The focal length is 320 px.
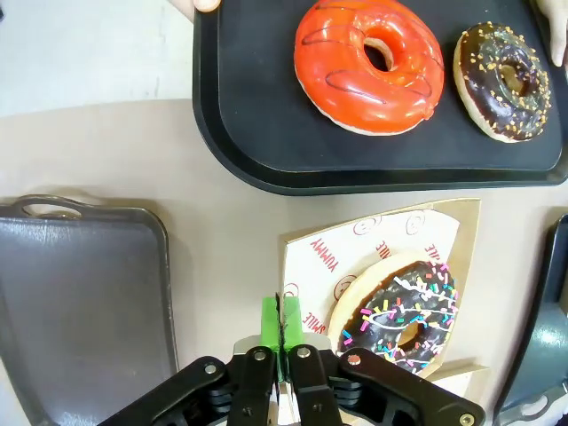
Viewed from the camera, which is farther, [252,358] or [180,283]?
[180,283]

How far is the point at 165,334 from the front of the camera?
1.052 ft

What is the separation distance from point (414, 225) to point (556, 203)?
38.3cm

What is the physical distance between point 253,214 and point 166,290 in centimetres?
12.0

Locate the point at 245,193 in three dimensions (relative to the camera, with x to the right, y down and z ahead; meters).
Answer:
(-0.037, -0.023, 0.309)

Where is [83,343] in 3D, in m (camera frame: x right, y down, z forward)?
(-0.242, 0.152, 0.315)

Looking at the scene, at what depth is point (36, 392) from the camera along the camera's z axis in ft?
1.063

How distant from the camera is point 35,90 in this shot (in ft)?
0.885

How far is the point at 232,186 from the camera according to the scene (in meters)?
0.307

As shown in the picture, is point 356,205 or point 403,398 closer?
point 403,398

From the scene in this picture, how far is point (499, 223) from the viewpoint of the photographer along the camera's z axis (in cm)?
33.9

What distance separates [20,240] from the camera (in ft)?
0.958

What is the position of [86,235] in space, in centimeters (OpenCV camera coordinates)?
(-21.0, 1.9, 29.9)

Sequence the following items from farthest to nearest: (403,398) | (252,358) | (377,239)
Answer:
(377,239), (252,358), (403,398)

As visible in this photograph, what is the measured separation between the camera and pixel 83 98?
27.9 centimetres

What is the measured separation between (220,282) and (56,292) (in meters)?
0.204

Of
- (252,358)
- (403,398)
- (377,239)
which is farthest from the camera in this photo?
(377,239)

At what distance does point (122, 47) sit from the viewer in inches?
10.79

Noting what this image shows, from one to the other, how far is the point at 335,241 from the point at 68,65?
0.342 m

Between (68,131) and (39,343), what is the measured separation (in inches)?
10.79

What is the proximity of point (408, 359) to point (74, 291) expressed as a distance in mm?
340

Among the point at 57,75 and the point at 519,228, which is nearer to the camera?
the point at 57,75

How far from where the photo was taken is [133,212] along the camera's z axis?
0.942ft
